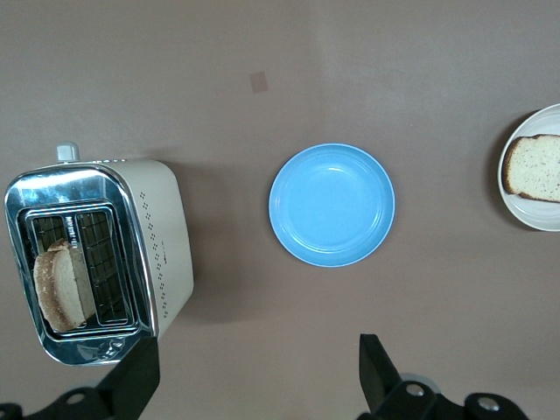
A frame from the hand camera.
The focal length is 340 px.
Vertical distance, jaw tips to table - 40.5 centimeters
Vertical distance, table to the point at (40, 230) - 17.3 centimeters
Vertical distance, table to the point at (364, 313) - 0.0 centimeters
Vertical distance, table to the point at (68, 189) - 18.4 centimeters
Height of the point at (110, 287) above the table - 16.2 centimeters
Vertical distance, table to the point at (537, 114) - 2.6 centimeters
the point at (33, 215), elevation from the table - 18.1 centimeters
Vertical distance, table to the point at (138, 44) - 0.0 centimeters
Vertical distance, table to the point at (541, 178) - 2.0 centimeters
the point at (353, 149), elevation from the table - 2.0 centimeters
